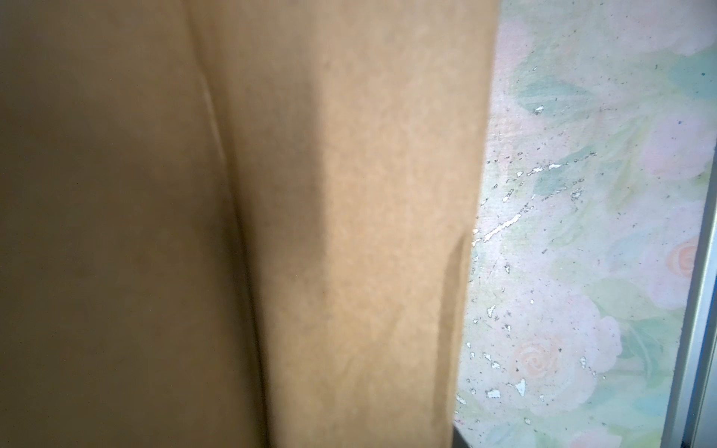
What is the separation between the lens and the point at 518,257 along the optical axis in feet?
0.688

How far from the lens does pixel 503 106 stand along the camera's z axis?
0.622 feet

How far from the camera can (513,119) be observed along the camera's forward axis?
0.191 metres

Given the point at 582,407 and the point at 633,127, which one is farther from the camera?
the point at 582,407

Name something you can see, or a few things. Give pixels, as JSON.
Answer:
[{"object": "paper box", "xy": [349, 232]}]

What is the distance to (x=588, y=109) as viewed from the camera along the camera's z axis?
0.184 m

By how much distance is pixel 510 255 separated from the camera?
21.0 cm

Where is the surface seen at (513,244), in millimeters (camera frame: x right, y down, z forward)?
(137, 0, 208)

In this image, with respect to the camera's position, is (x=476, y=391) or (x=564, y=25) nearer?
(x=564, y=25)

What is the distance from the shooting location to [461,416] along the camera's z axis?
9.61 inches

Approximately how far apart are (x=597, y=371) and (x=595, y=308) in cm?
5.7

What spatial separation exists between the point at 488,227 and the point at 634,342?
157 mm

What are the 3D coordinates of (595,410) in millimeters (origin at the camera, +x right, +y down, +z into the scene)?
(226, 141, 229)

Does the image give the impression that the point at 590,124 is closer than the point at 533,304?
Yes

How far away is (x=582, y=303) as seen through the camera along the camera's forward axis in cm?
21.2

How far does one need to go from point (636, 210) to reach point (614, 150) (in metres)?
0.048

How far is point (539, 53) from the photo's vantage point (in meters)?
0.181

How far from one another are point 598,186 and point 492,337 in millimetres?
139
